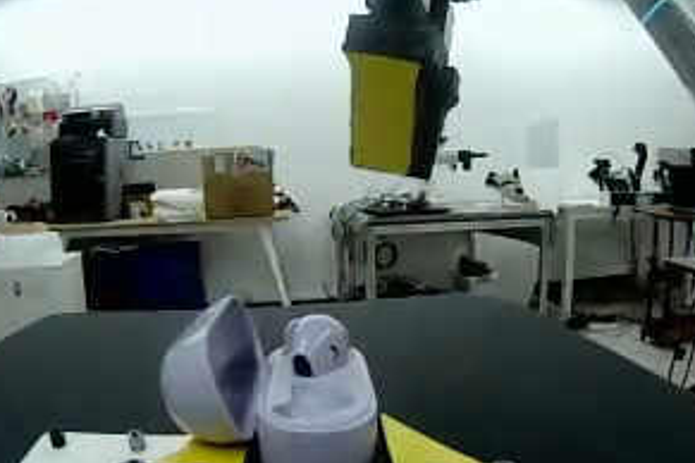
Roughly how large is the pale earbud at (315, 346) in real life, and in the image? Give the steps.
Actual span ≈ 1.5 cm
Edge pixels: (285, 346), (349, 346)
Span in the image = 349 − 285 = 64 px
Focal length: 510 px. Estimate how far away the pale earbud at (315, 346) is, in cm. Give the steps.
Distance = focal length × actual span / span in the image = 510 × 1.5 / 64 = 12.0 cm
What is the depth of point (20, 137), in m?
2.901
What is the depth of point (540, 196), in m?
2.578
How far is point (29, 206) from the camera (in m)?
2.883
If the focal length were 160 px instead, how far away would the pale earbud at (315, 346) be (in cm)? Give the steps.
Distance = focal length × actual span / span in the image = 160 × 1.5 / 64 = 3.8 cm
